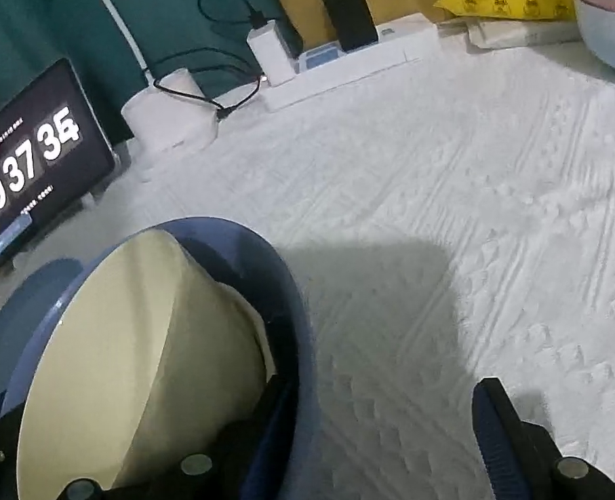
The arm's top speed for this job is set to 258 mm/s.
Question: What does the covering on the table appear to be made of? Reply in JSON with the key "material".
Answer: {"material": "fabric"}

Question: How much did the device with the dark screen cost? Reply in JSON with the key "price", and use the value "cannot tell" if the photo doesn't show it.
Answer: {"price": "cannot tell"}

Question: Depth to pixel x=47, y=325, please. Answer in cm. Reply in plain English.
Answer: 17 centimetres from the camera.

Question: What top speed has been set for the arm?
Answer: The arm's top speed is set to 258 mm/s.

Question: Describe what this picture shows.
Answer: A cream-coloured bowl sits tilted inside a blue one on a table with a white textured cover, with dark gripper fingers in the foreground and a clock display, cables and a power strip behind.

